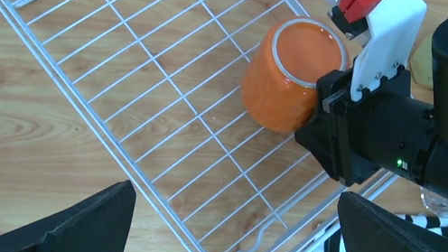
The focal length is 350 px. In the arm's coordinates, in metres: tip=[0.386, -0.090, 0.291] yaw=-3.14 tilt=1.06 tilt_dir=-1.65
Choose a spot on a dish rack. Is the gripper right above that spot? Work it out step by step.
Dish rack: pixel (145, 24)
Where the gripper would land: (204, 209)
Offset right in the image ~ -0.082 m
Offset up in the image ~ 0.221 m
Image right, in the arm's axes = (cos(yaw), sin(yaw)) = (cos(-3.14), sin(-3.14)) = (-1.000, -0.002)
Image up, in the arm's axes = (-sin(yaw), cos(yaw)) = (0.002, -1.000)
Move = offset right * image right + offset up * image up = -0.082 * (-1.000, -0.002) + 0.221 * (0.002, -1.000) = (0.082, -0.221) m
New position = tip + move = (0.386, -0.090) + (0.082, -0.221) = (0.468, -0.311) m
Length of the move = sqrt(0.082**2 + (-0.221)**2) = 0.236 m
Lined up (within 0.02 m)? 0.236 >= 0.02, so no
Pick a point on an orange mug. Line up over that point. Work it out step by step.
Orange mug: pixel (300, 50)
Where the gripper would land: (204, 209)
Offset right in the image ~ 0.071 m
Offset up in the image ~ 0.136 m
Image right, in the arm's axes = (cos(yaw), sin(yaw)) = (cos(-3.14), sin(-3.14)) = (-1.000, -0.002)
Image up, in the arm's axes = (-sin(yaw), cos(yaw)) = (0.002, -1.000)
Move = offset right * image right + offset up * image up = 0.071 * (-1.000, -0.002) + 0.136 * (0.002, -1.000) = (-0.071, -0.136) m
New position = tip + move = (0.386, -0.090) + (-0.071, -0.136) = (0.315, -0.226) m
Length of the move = sqrt((-0.071)**2 + (-0.136)**2) = 0.153 m
Lined up before moving (within 0.02 m)? 0.153 >= 0.02, so no
